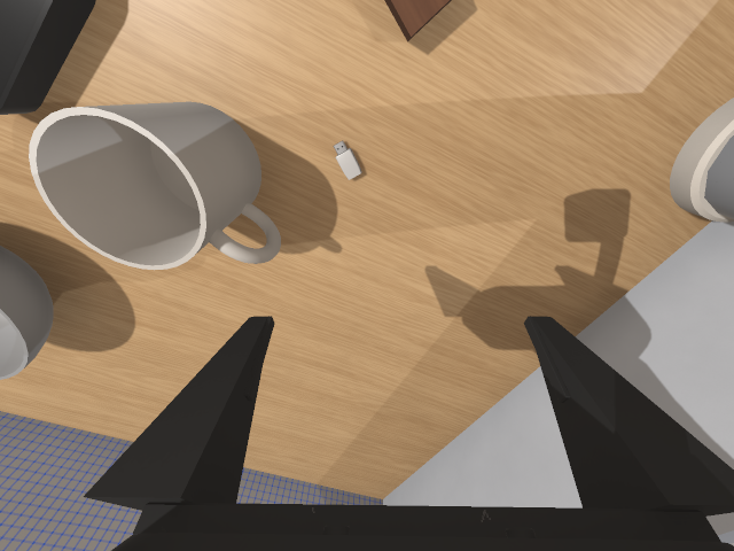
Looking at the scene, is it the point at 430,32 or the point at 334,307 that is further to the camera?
the point at 334,307

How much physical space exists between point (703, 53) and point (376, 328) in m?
0.30

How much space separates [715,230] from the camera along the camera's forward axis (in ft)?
0.75

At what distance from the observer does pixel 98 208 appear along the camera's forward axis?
17.0 centimetres

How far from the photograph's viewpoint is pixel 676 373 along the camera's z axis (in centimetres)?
21.9

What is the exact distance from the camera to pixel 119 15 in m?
0.17

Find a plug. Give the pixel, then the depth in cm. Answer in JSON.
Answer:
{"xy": [346, 161], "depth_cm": 20.9}

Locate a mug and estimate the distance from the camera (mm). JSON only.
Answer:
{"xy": [145, 186], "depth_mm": 206}

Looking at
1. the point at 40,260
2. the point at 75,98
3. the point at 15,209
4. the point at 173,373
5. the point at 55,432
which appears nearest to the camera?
the point at 75,98

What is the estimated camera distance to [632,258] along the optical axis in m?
0.25

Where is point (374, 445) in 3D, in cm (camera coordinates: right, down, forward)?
(1.1, 25.2, 42.8)

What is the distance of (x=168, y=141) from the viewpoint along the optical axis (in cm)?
13.4

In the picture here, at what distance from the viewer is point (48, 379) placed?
0.36m

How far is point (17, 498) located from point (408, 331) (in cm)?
51.4

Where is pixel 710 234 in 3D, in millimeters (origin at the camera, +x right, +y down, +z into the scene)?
(275, -33, 232)

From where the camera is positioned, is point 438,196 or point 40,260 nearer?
point 438,196

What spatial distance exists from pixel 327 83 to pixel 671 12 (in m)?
0.21

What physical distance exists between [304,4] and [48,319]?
0.33 meters

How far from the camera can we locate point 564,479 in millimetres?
262
